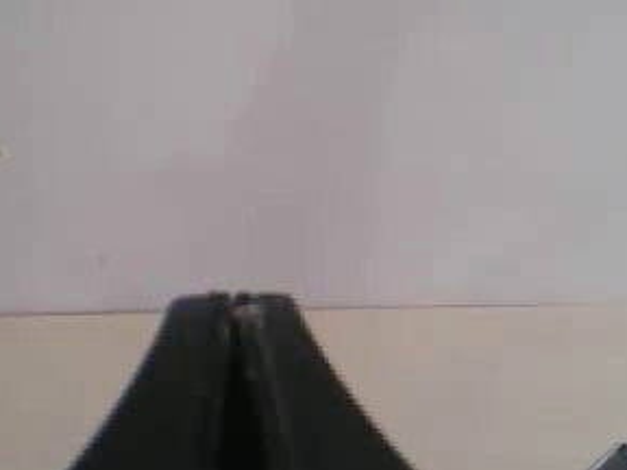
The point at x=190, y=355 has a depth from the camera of 0.10 m.
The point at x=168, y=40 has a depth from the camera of 0.55 m.
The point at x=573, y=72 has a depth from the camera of 0.66 m.
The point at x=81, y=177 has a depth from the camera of 0.60 m.
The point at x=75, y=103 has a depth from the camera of 0.56 m.
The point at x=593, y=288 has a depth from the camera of 0.81 m.
